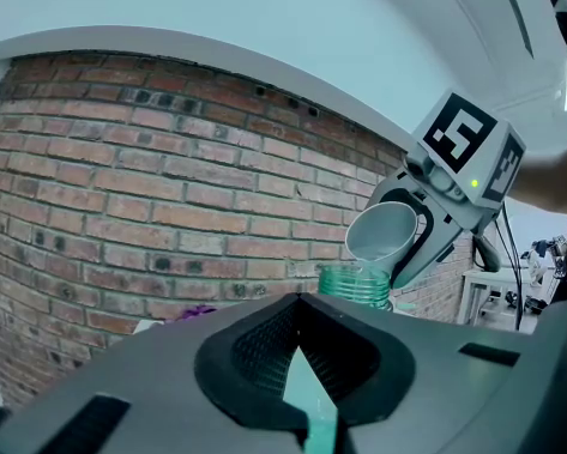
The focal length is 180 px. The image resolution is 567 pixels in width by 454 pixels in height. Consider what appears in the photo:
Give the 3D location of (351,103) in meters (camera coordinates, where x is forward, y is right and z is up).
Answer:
(0.457, 0.207, 0.377)

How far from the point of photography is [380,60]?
0.470 meters

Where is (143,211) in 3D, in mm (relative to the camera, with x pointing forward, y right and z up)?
(374, -332, 30)

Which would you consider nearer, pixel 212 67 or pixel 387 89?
pixel 212 67

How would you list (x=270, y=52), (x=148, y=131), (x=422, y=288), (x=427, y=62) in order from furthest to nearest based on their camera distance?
1. (x=422, y=288)
2. (x=427, y=62)
3. (x=148, y=131)
4. (x=270, y=52)

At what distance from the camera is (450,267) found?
1.012 metres

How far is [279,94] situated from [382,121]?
1.203 ft

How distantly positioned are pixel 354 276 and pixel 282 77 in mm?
516

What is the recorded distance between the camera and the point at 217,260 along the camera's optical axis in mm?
444

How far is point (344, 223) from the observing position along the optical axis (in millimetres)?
598

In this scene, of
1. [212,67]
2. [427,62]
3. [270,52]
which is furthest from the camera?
[427,62]

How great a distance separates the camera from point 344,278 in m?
0.143

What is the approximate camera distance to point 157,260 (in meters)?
0.390

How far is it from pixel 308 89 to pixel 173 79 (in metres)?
0.390

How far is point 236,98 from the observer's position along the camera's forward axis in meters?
0.443

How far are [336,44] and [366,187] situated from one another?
0.523m

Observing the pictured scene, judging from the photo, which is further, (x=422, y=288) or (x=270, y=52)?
(x=422, y=288)

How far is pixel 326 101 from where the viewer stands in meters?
0.473

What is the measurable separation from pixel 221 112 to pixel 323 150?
0.338m

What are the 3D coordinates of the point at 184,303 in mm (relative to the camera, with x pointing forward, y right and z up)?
(414, -247, -194)

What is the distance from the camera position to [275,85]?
17.13 inches

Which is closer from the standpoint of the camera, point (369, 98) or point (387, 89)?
point (369, 98)

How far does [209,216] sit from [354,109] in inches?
21.34
